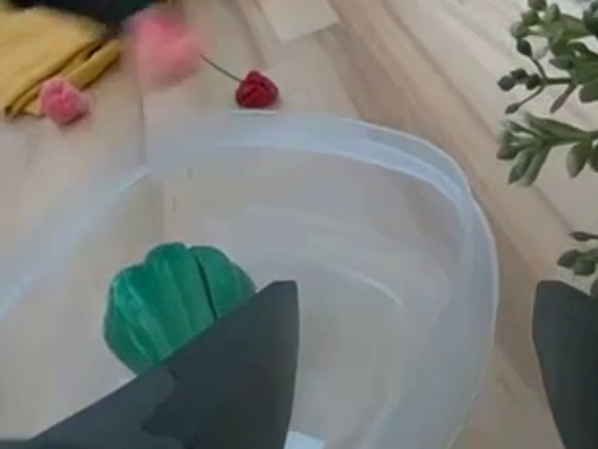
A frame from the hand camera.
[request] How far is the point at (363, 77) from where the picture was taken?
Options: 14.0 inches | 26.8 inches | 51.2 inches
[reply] 14.0 inches
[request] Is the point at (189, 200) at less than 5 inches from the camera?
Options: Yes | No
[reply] No
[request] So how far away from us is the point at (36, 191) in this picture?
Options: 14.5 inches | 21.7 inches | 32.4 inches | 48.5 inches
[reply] 14.5 inches
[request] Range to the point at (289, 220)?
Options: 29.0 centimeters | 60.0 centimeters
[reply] 29.0 centimeters
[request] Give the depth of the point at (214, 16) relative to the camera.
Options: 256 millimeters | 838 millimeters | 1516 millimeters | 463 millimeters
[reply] 463 millimeters
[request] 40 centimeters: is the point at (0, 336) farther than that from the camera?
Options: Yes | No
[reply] No
